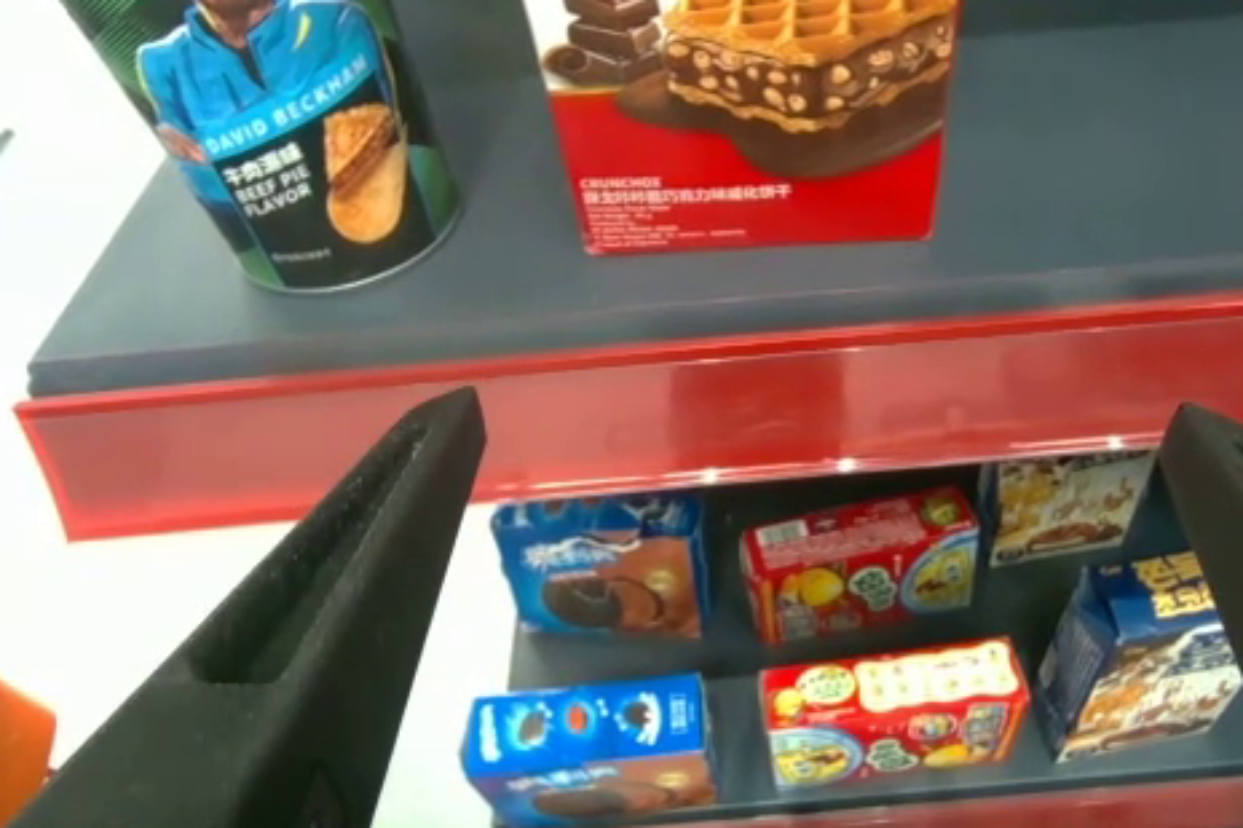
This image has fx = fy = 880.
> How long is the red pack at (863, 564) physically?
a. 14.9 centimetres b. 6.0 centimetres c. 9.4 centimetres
a. 14.9 centimetres
